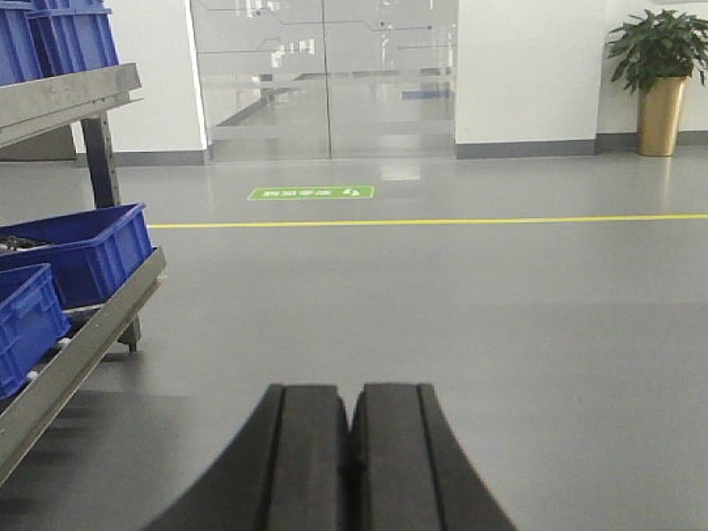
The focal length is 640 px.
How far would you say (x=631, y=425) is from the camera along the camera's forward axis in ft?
5.405

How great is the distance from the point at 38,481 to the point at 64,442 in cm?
14.4

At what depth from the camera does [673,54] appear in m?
4.152

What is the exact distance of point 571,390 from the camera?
1.795 meters

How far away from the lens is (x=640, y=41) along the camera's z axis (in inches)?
164.43

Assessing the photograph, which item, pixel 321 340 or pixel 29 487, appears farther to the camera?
pixel 321 340

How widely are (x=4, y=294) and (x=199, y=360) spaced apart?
2.268 ft

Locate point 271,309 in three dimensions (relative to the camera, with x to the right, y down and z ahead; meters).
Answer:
(-0.296, 0.157, 2.330)

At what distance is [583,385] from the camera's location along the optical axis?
1821 mm

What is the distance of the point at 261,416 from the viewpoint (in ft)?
0.374

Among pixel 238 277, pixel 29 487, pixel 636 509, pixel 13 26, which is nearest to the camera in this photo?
pixel 13 26

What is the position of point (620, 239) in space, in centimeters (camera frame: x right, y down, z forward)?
(115.5, -11.2, 286.2)

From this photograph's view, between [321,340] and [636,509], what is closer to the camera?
[636,509]

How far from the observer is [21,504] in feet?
4.781

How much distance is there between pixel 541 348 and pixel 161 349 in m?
1.185

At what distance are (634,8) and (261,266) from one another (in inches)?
126.91

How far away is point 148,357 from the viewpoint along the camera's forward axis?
2.040m

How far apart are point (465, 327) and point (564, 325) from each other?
0.318 meters

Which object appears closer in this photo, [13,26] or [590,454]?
[13,26]

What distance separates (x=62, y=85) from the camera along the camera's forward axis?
1.319 meters

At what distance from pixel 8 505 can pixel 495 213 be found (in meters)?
2.483

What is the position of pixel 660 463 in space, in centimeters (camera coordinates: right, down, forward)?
(69.0, 44.7, 151.7)

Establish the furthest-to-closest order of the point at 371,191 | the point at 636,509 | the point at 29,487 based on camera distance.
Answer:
the point at 371,191 > the point at 29,487 > the point at 636,509
